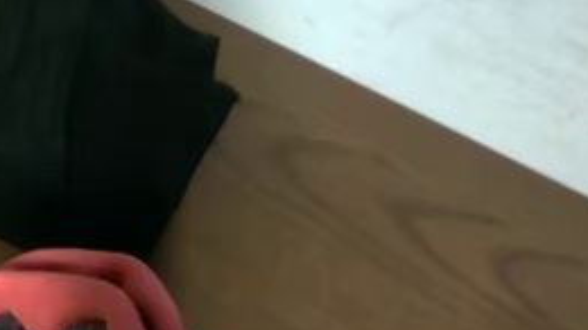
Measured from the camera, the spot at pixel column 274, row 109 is 64 centimeters away.
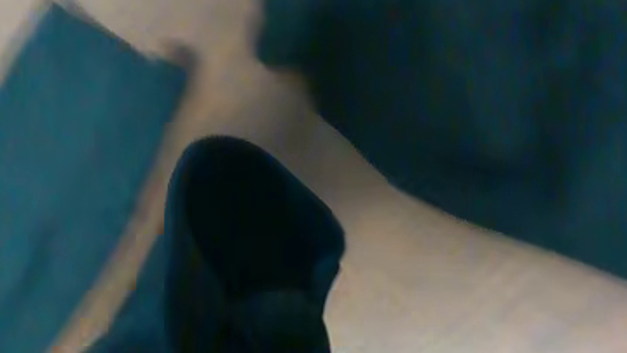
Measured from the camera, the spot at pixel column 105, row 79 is 29 centimeters away.
